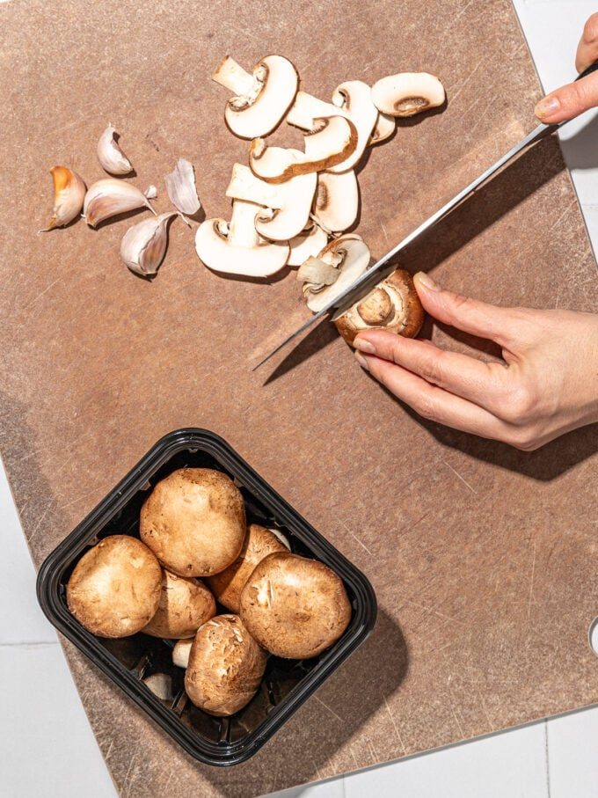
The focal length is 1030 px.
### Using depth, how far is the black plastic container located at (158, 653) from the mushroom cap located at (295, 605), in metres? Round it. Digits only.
0.11

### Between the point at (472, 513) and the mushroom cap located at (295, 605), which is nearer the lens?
mushroom cap located at (295, 605)

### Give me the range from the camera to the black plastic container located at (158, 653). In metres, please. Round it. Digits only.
0.57

